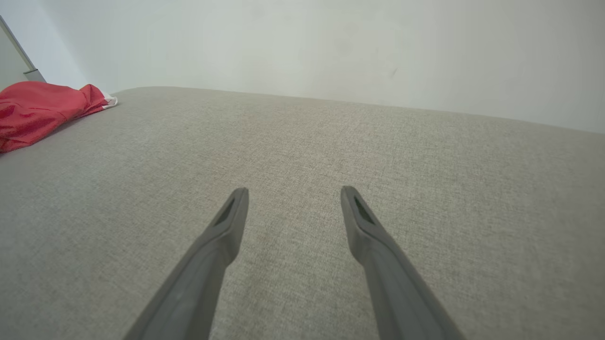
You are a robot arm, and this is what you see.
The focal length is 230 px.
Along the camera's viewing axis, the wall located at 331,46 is 41.8 centimetres out.
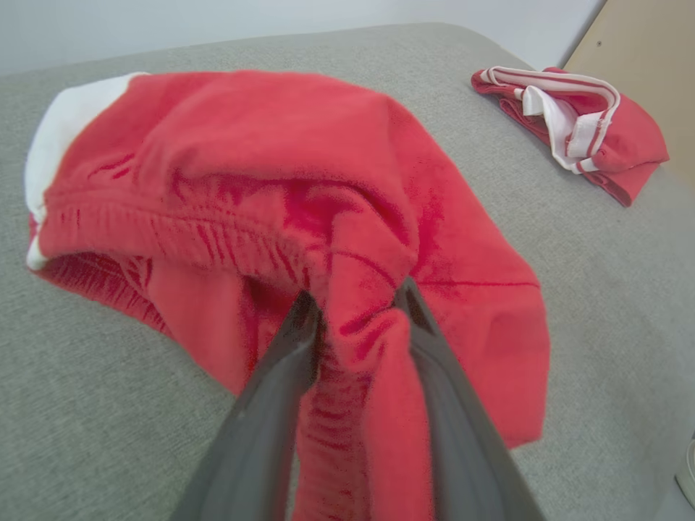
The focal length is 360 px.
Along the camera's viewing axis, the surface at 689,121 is 84.5 centimetres out.
